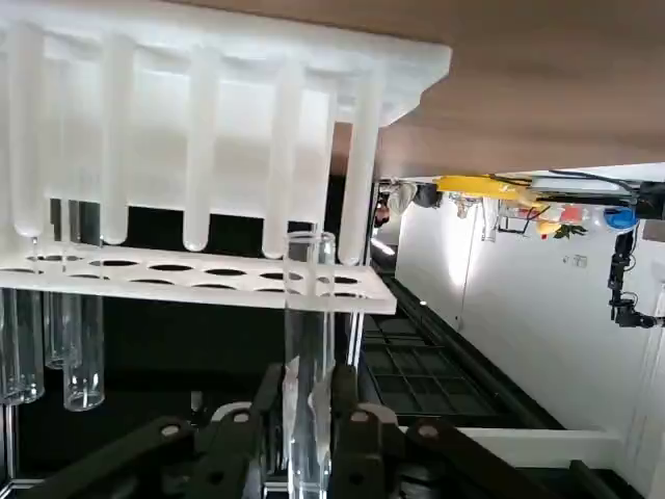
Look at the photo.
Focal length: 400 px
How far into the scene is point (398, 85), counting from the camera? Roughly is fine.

6 inches

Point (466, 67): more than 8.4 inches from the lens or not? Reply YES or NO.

NO

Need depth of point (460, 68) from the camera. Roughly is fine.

6 inches

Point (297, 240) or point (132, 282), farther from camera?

point (132, 282)

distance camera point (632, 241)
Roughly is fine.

44 inches

